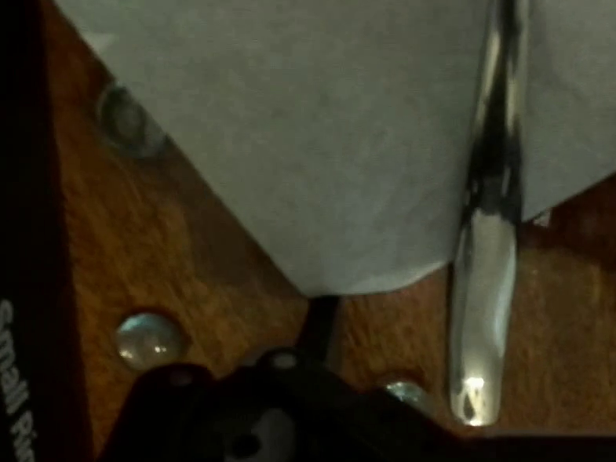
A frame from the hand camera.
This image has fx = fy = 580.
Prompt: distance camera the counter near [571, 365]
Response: Close to 15.8 cm.

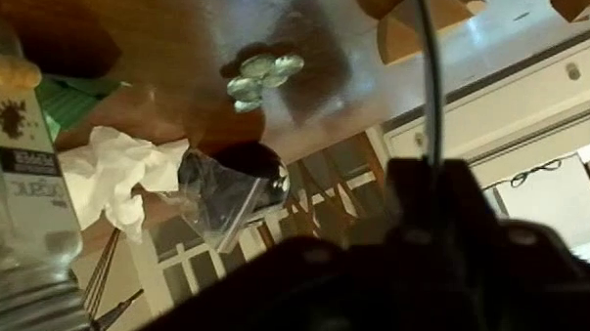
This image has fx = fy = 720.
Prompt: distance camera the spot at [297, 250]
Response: Close to 12.1 cm.

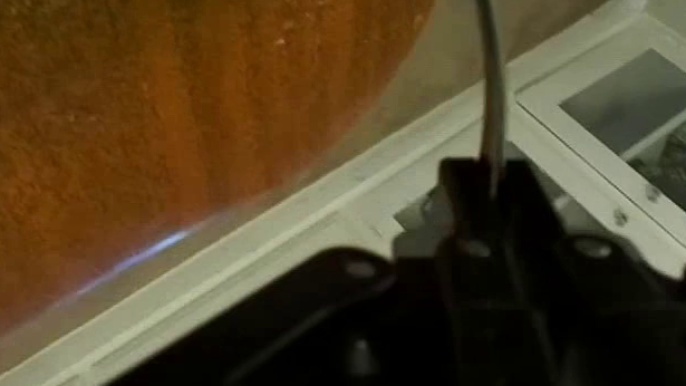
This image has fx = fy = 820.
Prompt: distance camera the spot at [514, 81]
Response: Close to 222.2 cm.

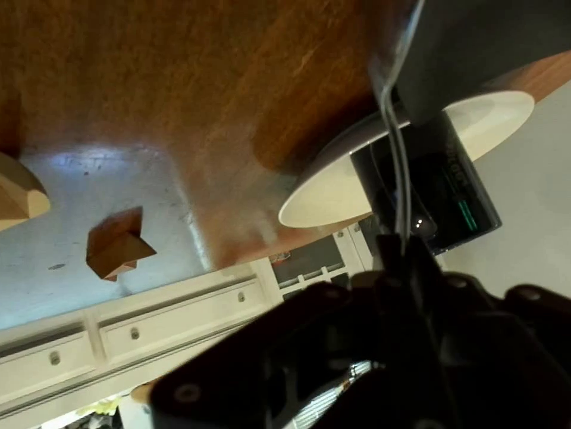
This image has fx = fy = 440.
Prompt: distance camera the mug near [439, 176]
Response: Close to 29.1 cm.

